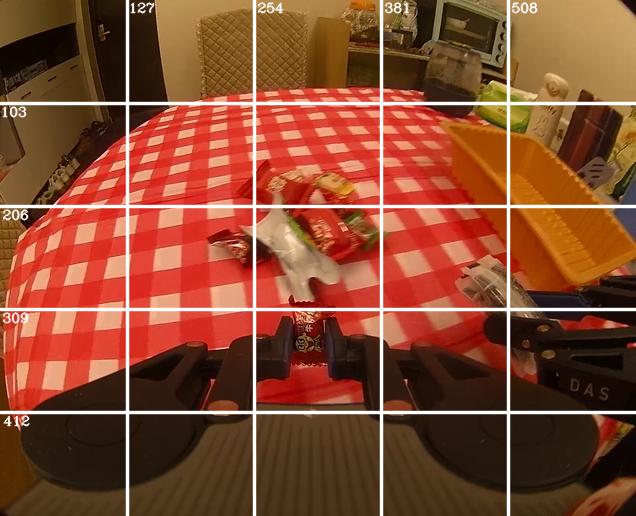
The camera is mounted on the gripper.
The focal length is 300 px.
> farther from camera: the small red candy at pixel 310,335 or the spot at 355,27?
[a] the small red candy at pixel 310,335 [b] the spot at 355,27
[b]
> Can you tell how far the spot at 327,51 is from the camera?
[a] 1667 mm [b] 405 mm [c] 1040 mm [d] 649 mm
[c]
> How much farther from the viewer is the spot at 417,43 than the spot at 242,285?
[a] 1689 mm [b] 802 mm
[b]
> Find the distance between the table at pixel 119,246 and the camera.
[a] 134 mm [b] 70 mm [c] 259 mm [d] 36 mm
[c]
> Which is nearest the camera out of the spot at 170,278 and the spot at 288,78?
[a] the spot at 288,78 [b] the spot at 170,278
[b]
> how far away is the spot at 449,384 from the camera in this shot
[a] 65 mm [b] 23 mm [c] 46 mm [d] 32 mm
[a]
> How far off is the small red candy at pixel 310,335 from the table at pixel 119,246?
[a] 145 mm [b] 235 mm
[b]
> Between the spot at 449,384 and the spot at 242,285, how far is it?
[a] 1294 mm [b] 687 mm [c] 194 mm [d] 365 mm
[c]
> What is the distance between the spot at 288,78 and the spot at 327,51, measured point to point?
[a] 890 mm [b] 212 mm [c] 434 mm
[b]
